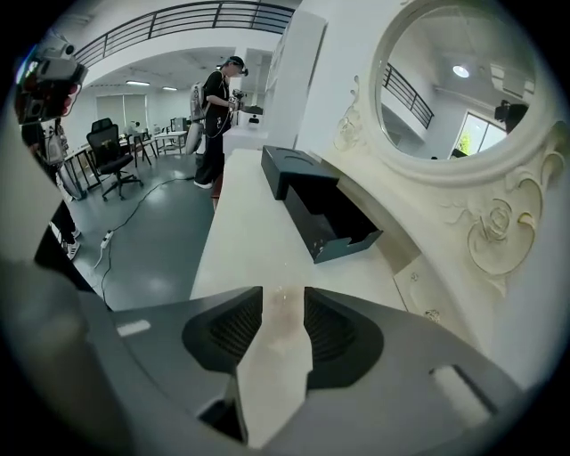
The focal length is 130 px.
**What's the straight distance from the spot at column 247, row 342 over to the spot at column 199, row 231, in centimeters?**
Estimated: 140.2 cm.

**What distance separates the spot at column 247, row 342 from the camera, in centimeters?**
The spot at column 247, row 342 sits about 7.4 cm away.

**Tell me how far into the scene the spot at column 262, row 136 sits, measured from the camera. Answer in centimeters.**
Looks like 110.0 cm.

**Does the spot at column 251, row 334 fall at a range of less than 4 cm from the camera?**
no

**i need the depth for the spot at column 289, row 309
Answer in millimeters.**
Estimated at 153 mm.

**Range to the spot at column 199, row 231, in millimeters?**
About 1218 mm from the camera.

